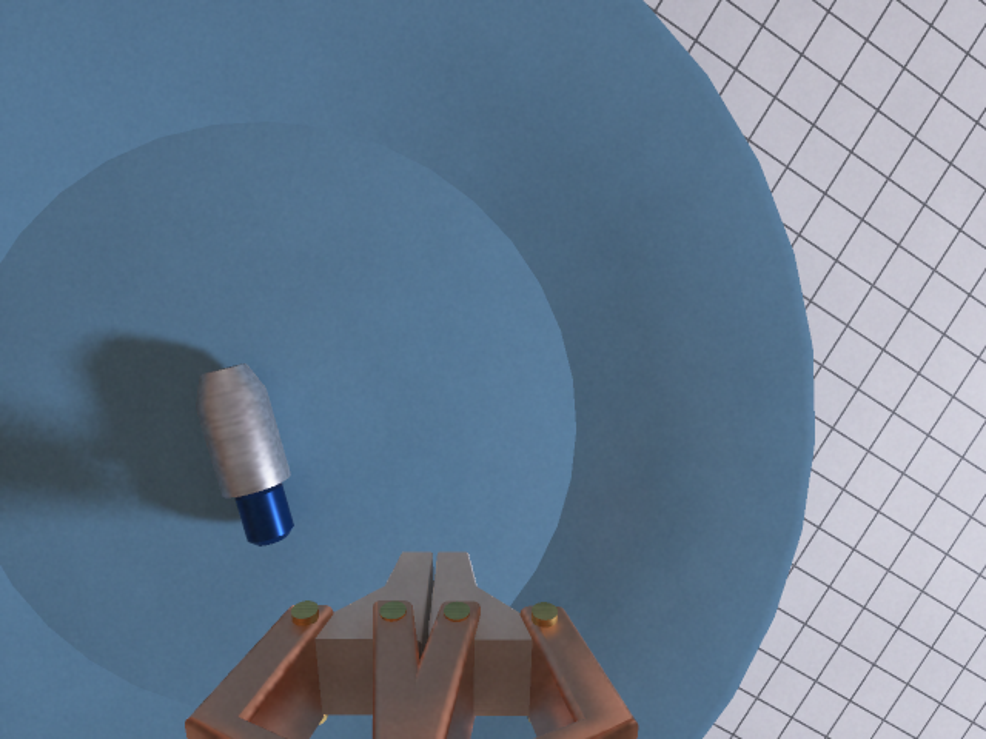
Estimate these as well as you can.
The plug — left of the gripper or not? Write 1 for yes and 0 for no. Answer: 1
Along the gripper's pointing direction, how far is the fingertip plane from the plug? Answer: 2.1 cm
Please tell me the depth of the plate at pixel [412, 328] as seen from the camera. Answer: 16.3 cm
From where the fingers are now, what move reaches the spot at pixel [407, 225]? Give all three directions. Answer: Left 0.9 cm, up 6.7 cm and forward 5.2 cm
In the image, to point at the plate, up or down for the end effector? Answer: Up
